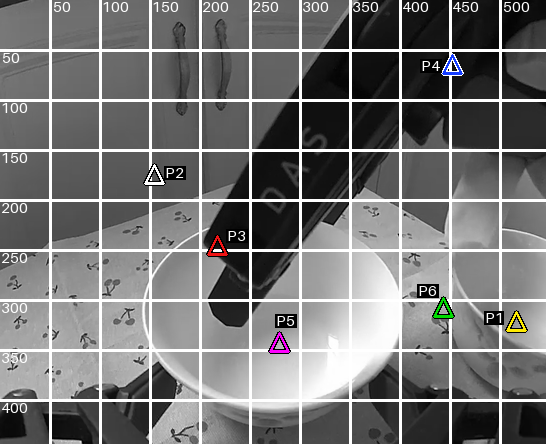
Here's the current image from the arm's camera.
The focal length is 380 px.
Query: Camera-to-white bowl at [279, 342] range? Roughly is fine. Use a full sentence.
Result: Along the camera's viewing axis, the white bowl at [279, 342] is 7 in out.
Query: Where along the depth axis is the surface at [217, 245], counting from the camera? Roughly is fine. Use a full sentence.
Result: The depth of the surface at [217, 245] is 3 in.
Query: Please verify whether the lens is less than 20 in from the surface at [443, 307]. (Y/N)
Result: Y.
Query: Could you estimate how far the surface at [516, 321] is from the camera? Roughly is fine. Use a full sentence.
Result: The surface at [516, 321] appears at a camera distance of 8 in.
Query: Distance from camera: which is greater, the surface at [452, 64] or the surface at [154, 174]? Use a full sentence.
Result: Of the surface at [452, 64] and the surface at [154, 174], the more distant from the viewpoint is the surface at [154, 174].
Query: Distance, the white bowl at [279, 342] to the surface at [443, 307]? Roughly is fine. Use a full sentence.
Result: The Euclidean distance from the white bowl at [279, 342] to the surface at [443, 307] measures 4 in.
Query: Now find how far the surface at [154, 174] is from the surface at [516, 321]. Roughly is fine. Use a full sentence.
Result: The distance of the surface at [516, 321] from the surface at [154, 174] is about 20 in.
